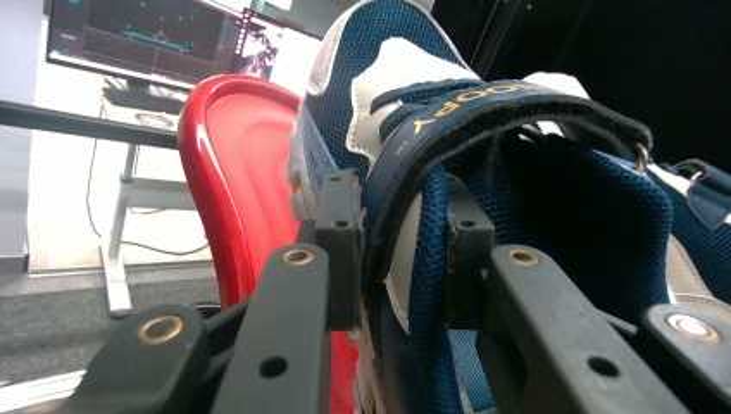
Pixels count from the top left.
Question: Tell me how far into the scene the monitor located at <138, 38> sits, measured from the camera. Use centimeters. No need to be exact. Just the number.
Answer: 130

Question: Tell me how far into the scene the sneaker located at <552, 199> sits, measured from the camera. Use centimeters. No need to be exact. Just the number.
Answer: 12

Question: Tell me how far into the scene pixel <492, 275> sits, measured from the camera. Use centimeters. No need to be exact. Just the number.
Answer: 8

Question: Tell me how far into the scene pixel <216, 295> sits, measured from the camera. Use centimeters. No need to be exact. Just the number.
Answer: 168

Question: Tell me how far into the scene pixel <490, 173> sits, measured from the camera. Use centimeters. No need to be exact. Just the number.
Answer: 13

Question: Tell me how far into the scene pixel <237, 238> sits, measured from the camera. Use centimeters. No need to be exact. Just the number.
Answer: 20

